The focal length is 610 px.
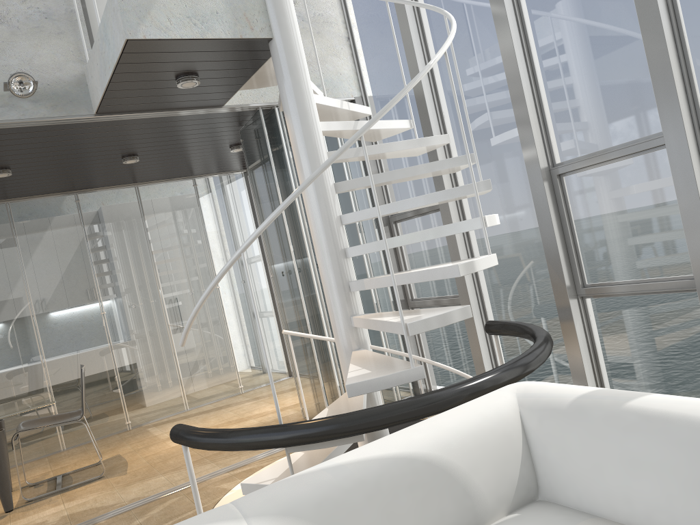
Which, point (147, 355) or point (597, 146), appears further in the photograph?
point (147, 355)

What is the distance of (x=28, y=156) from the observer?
16.1ft

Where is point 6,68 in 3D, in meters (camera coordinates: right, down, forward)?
(-2.25, -1.27, 3.98)

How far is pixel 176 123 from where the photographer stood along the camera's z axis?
488 cm

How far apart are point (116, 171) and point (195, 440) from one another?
4.08 metres

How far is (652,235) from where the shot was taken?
131 inches

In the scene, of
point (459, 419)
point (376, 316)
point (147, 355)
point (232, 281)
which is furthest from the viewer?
point (232, 281)

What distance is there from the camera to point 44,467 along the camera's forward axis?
5.86 metres

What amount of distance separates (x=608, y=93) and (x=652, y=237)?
838 millimetres

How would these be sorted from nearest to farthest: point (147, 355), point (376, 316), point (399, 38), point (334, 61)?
point (376, 316) → point (399, 38) → point (334, 61) → point (147, 355)

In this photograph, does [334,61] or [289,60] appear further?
[334,61]

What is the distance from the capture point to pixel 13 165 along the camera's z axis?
5057 millimetres

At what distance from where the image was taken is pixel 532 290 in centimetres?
415

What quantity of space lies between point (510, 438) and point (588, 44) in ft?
7.86

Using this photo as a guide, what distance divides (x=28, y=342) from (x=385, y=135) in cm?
447

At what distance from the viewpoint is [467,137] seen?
4394 millimetres

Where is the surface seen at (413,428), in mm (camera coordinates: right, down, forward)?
(220, 578, 2106)

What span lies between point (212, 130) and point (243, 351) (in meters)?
3.07

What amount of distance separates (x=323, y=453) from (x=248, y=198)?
16.7ft

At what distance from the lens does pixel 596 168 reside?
3544 mm

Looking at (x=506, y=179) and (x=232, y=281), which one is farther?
(x=232, y=281)

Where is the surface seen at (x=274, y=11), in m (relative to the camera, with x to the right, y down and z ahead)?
(-0.44, -1.47, 3.55)

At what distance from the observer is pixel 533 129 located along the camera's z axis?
375cm
